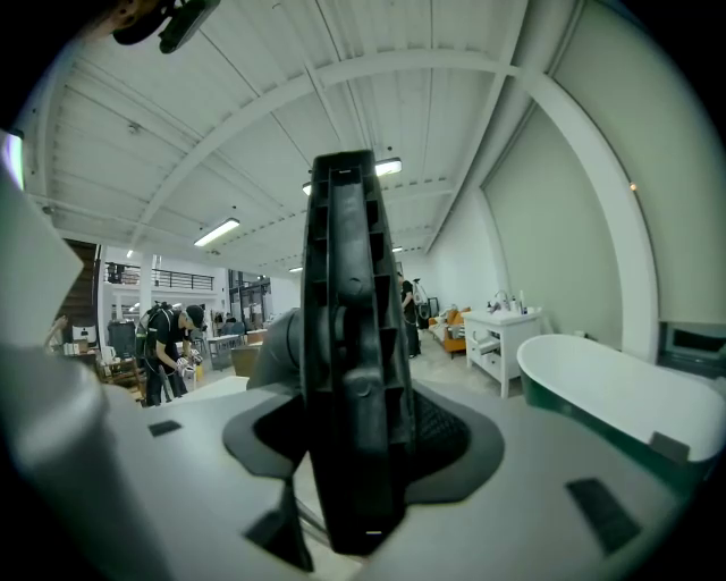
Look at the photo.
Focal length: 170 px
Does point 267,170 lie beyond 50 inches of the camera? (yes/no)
Yes.
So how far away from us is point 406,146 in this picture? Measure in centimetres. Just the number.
172
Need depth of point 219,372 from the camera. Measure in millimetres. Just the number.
3019
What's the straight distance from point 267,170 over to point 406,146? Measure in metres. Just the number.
1.77
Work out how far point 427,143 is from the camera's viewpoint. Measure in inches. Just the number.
66
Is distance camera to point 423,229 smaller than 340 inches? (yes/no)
Yes.
